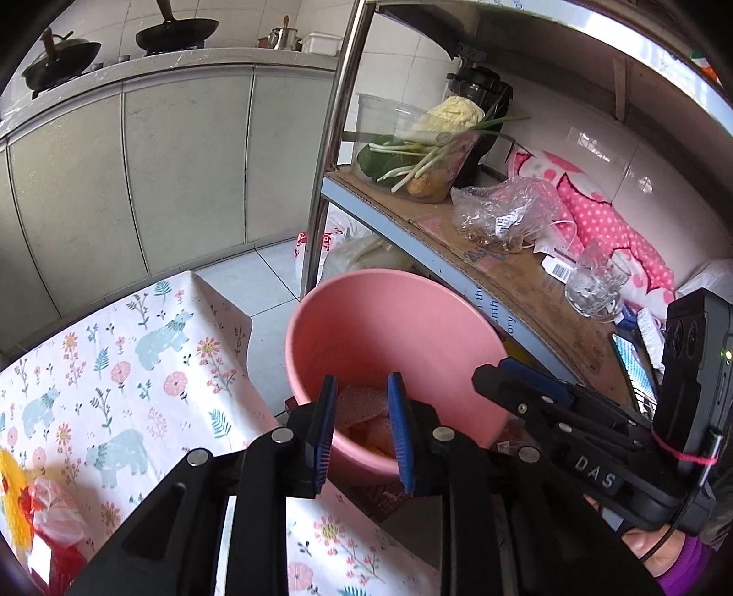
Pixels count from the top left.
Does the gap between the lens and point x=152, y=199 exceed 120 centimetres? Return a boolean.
False
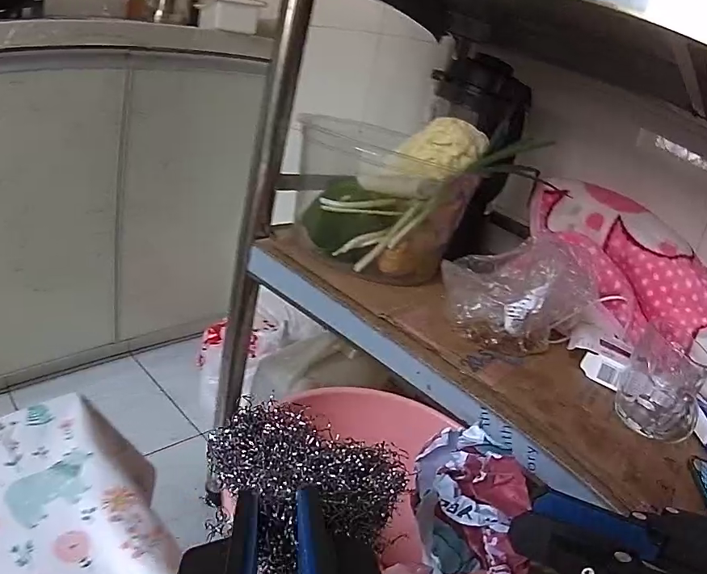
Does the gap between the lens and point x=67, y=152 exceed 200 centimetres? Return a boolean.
False
